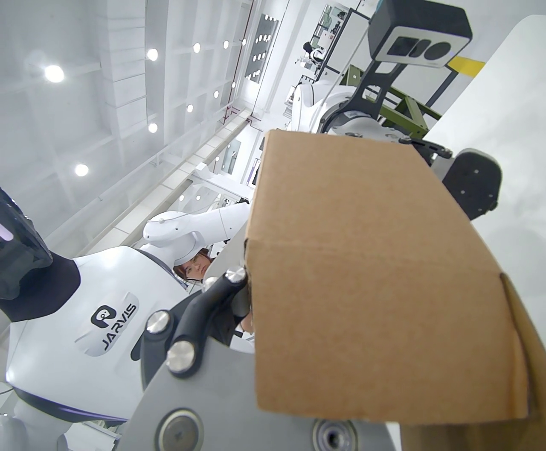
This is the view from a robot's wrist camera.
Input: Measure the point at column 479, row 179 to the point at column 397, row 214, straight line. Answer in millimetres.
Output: ~132 millimetres
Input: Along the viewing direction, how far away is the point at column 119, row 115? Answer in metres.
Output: ~4.023 metres
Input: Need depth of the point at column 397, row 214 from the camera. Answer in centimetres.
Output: ~6.7 centimetres
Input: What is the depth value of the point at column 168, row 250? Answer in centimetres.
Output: ~49.4 centimetres
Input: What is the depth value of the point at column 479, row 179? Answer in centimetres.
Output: ~13.7 centimetres
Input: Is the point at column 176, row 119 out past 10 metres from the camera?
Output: no
